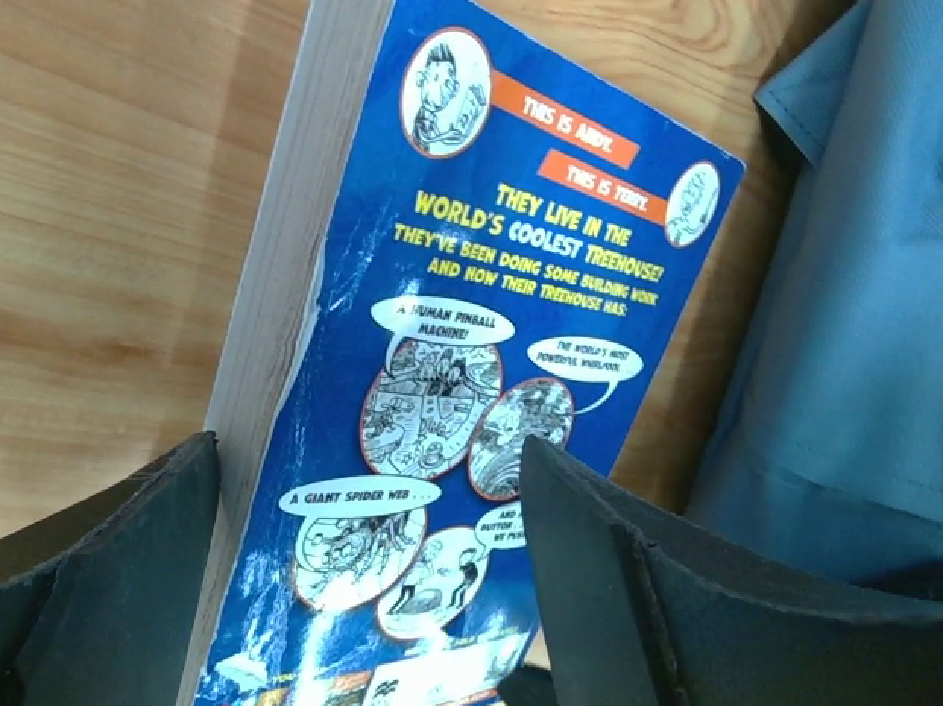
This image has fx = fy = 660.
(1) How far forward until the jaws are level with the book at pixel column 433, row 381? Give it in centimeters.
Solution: 1.3
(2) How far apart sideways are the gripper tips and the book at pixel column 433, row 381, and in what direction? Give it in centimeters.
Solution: right by 1.5
